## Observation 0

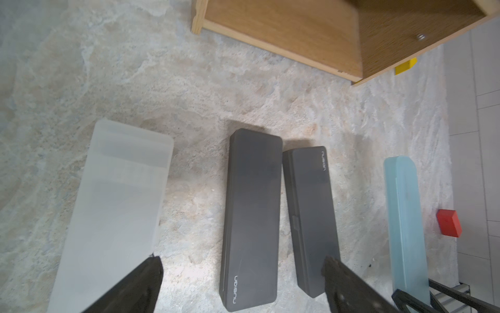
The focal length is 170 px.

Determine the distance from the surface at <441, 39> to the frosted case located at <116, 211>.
I get 42.3 cm.
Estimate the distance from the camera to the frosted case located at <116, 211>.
It's 15.5 cm away.
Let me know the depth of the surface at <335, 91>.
Approximately 31.7 cm.
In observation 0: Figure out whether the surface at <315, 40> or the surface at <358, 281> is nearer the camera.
Should be the surface at <358, 281>.
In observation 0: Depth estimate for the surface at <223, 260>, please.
The camera is 20.1 cm from the surface at <223, 260>.
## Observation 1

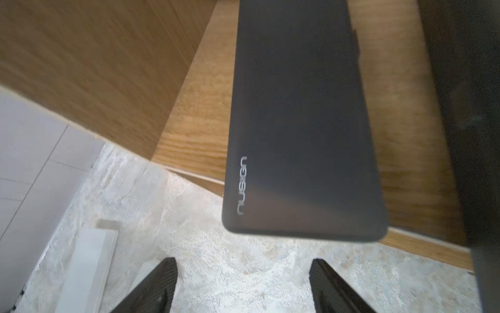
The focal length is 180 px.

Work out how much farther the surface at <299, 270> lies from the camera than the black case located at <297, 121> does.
14.8 cm.
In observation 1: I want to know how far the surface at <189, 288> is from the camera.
Its depth is about 27.9 cm.
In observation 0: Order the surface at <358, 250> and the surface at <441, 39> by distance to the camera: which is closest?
The surface at <441, 39>.
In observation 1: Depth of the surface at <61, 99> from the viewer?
9.2 cm or so.
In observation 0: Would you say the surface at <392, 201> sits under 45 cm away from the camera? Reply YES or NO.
YES.
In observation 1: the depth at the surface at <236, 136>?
The depth is 10.1 cm.
